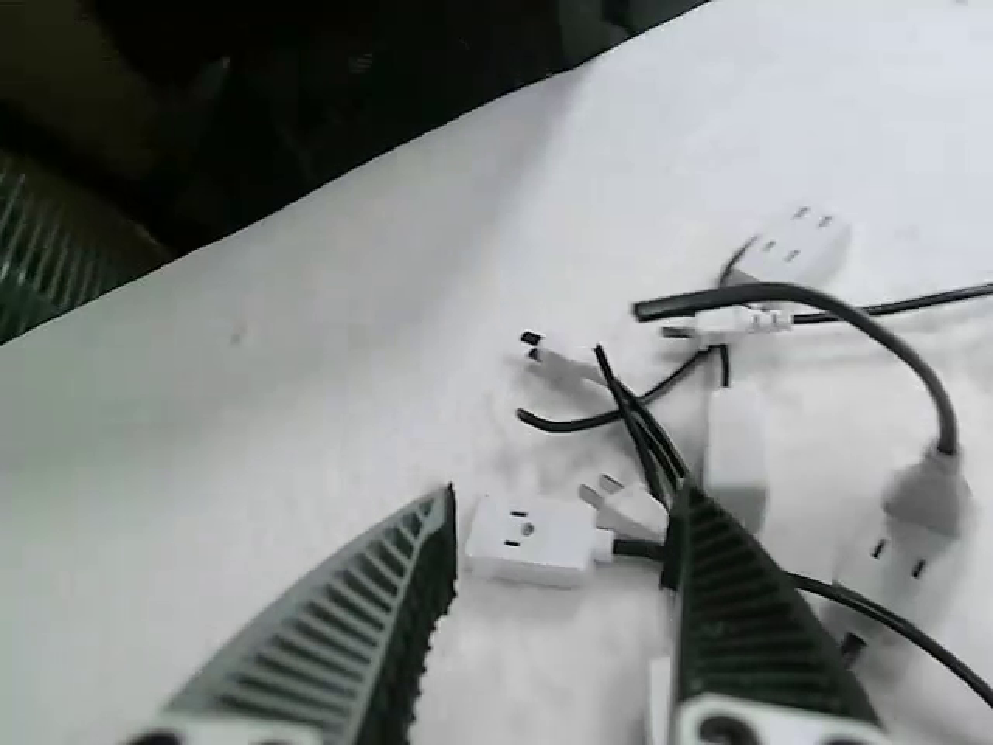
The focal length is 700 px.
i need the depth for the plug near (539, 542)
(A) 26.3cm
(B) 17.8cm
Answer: A
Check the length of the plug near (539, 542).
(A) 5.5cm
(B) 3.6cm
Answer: A
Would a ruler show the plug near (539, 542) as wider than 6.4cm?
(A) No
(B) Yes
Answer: A
